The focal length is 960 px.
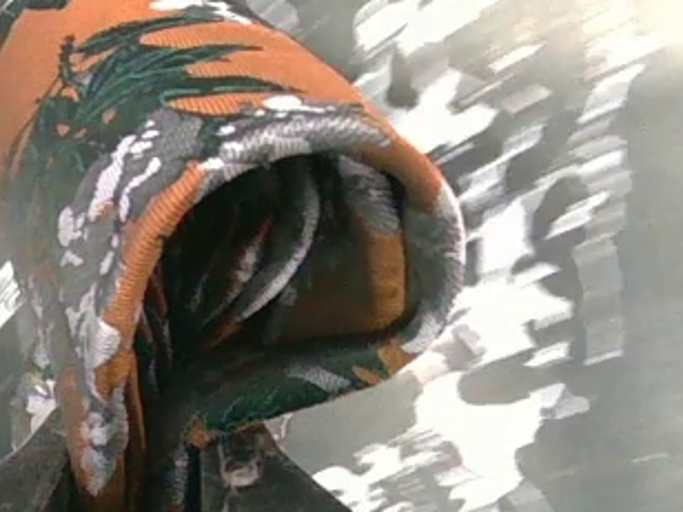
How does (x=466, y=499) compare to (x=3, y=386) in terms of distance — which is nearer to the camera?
(x=466, y=499)

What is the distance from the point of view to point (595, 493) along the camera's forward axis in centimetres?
26.5

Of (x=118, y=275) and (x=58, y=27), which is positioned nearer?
(x=118, y=275)

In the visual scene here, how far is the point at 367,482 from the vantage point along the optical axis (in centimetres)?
27.8

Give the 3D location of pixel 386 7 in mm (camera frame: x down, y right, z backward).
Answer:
(-64, 11, -256)

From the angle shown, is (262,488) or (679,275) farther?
(679,275)

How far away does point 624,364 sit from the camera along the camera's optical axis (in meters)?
0.258

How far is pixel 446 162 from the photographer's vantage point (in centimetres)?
25.9

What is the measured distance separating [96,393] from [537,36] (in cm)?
18.0

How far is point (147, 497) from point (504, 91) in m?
0.170

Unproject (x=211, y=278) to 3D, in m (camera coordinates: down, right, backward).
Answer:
(0.003, -0.017, -0.126)

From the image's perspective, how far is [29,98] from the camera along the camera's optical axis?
125mm

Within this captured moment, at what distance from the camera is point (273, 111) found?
0.103 metres

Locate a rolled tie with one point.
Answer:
[216,189]

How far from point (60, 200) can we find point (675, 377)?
19.2 cm

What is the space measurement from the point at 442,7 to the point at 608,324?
92 mm

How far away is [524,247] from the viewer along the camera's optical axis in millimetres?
259

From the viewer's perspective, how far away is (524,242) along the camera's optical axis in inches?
10.18
